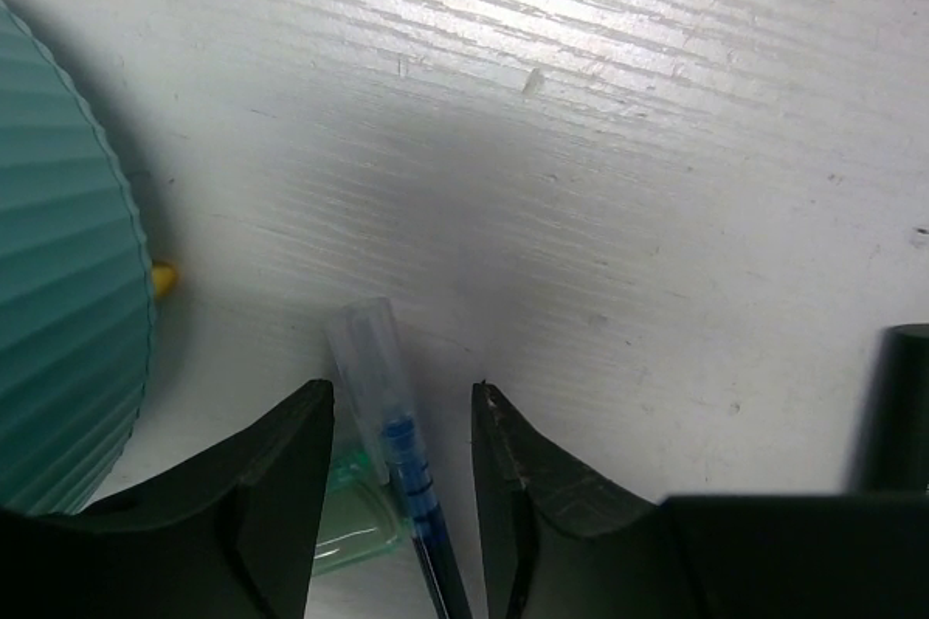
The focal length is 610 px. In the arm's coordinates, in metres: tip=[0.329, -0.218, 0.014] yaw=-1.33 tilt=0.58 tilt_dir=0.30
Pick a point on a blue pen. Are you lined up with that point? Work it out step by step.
Blue pen: pixel (362, 332)
Going straight down, the gripper lands at: (400, 389)
Offset right in the image ≈ -0.010 m
Offset up in the image ≈ 0.015 m
Image right, in the arm's axes = (cos(yaw), sin(yaw)) = (cos(-1.33), sin(-1.33)) = (0.238, -0.971)
Image up, in the arm's axes = (-sin(yaw), cos(yaw)) = (0.971, 0.238)
Move = offset right × image right + offset up × image up = -0.010 × (0.238, -0.971) + 0.015 × (0.971, 0.238) = (0.012, 0.013) m
Target = tip + move = (0.329, -0.218) + (0.012, 0.013) = (0.341, -0.205) m
Length of the move = √(0.012² + 0.013²) = 0.018 m
Lined up (within 0.02 m)? 0.018 < 0.02, so yes
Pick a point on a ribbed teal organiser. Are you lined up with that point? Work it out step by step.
Ribbed teal organiser: pixel (45, 290)
Going straight down, the gripper lands at: (400, 389)
Offset right in the image ≈ -0.050 m
Offset up in the image ≈ 0.039 m
Image right, in the arm's axes = (cos(yaw), sin(yaw)) = (cos(-1.33), sin(-1.33)) = (0.238, -0.971)
Image up, in the arm's axes = (-sin(yaw), cos(yaw)) = (0.971, 0.238)
Move = offset right × image right + offset up × image up = -0.050 × (0.238, -0.971) + 0.039 × (0.971, 0.238) = (0.026, 0.058) m
Target = tip + move = (0.329, -0.218) + (0.026, 0.058) = (0.355, -0.160) m
Length of the move = √(0.026² + 0.058²) = 0.064 m
Lined up (within 0.02 m)? 0.064 ≥ 0.02, so no
